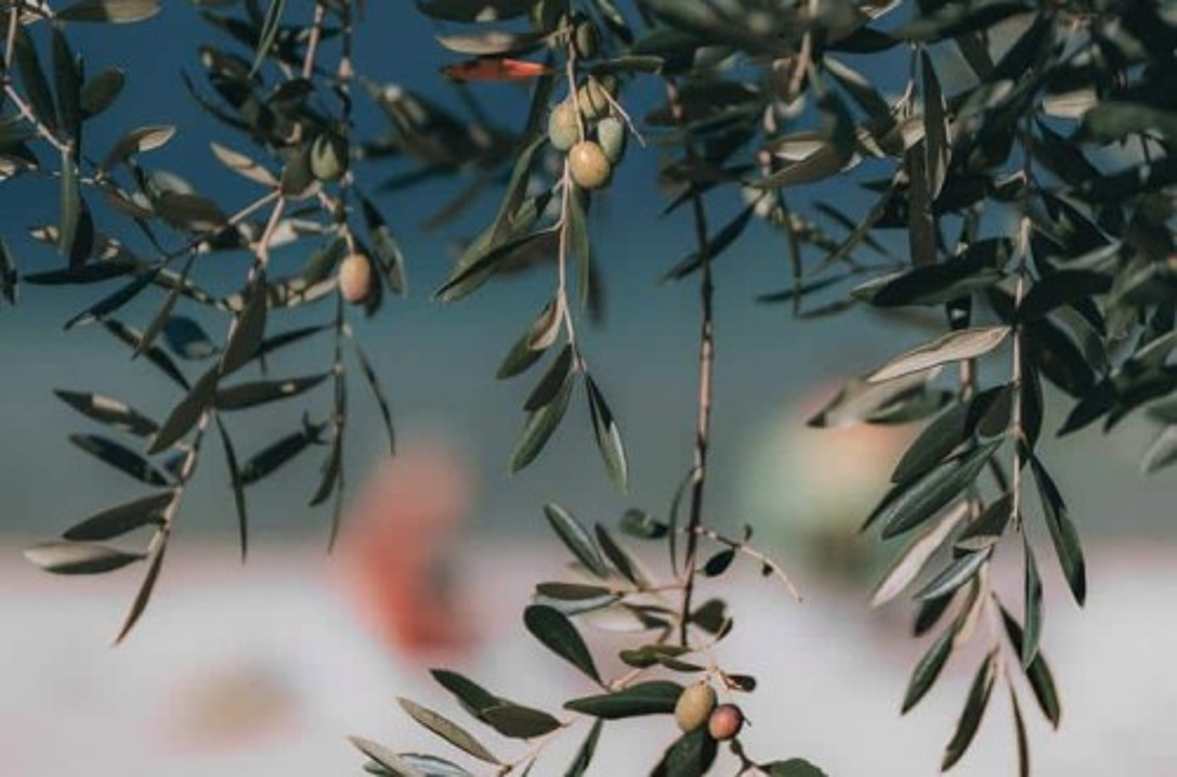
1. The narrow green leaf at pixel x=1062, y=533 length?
0.06 meters
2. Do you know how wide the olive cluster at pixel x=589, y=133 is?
0.03 meters
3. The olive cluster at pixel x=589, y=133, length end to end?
0.04 meters
